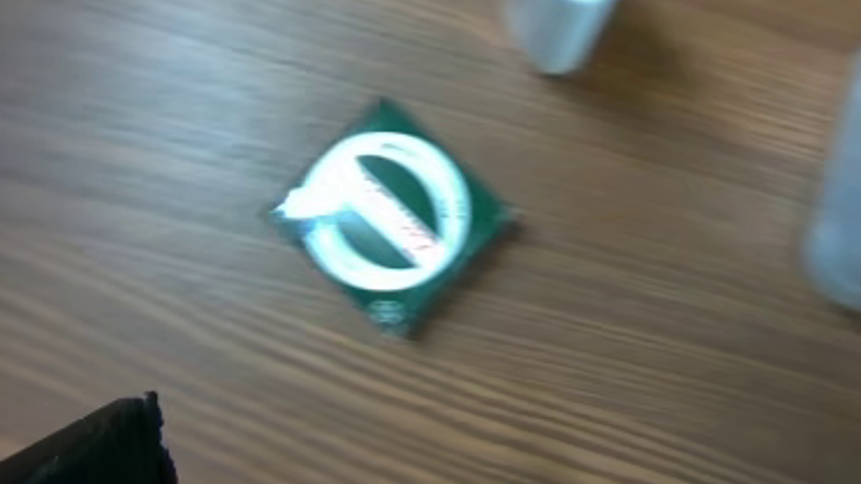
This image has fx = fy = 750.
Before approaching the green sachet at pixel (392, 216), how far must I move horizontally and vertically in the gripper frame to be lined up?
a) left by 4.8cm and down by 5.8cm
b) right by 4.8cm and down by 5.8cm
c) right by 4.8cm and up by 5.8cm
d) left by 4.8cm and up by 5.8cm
a
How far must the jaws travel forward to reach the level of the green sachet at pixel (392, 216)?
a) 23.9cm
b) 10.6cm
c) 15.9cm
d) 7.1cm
c
